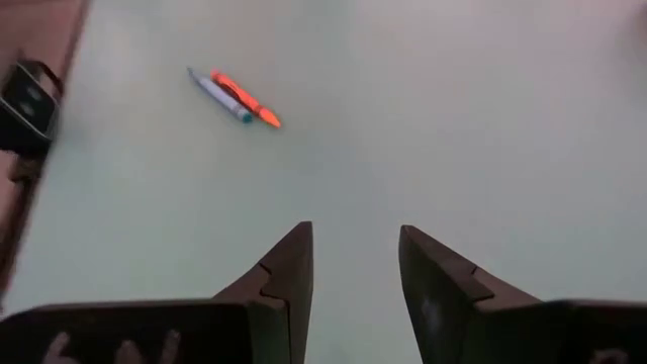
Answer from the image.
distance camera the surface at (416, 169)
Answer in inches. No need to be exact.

roughly 9in

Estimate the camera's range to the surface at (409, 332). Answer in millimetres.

roughly 163mm

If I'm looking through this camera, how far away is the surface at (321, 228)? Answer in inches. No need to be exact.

roughly 8in

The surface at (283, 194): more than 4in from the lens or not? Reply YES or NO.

YES

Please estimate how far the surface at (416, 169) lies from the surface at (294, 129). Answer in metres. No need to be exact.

roughly 0.09m

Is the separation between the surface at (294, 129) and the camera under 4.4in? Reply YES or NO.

NO

